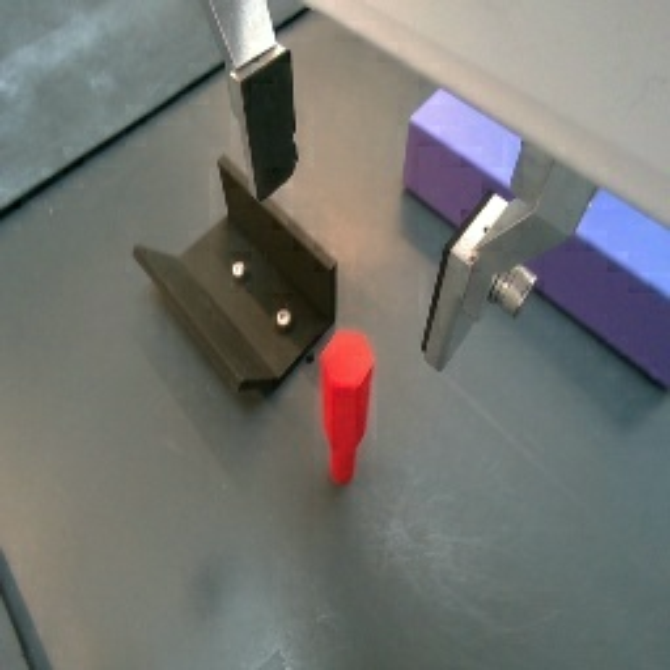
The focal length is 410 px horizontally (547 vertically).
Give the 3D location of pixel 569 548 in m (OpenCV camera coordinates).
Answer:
(0.140, 0.093, 0.235)

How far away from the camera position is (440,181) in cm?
32.7

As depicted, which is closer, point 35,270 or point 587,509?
point 587,509

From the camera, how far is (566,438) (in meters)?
0.263

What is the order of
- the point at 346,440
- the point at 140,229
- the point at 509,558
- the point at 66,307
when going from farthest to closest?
the point at 140,229, the point at 66,307, the point at 509,558, the point at 346,440

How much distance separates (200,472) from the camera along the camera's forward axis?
0.257 metres

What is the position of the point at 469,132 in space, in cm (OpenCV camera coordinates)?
(10.9, -11.6, 31.1)

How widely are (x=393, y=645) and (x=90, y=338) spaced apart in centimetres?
25.8

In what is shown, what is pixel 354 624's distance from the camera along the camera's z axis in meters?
0.221

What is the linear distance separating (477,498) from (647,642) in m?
0.097

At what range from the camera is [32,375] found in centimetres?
28.8

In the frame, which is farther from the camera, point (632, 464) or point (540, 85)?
point (632, 464)

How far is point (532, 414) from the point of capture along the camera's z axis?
0.886ft

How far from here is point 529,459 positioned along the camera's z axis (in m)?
0.258

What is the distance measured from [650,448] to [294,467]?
0.228 m

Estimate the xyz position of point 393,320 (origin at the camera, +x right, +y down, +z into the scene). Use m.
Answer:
(0.049, -0.008, 0.304)

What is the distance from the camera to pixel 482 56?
73 mm

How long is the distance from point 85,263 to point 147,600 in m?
0.212

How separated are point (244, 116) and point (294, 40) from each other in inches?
14.50

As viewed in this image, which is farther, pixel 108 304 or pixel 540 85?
pixel 108 304

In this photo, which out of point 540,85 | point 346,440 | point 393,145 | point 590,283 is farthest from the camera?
point 393,145

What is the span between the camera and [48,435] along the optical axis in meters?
0.269

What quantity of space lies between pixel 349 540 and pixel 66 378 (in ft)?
0.704
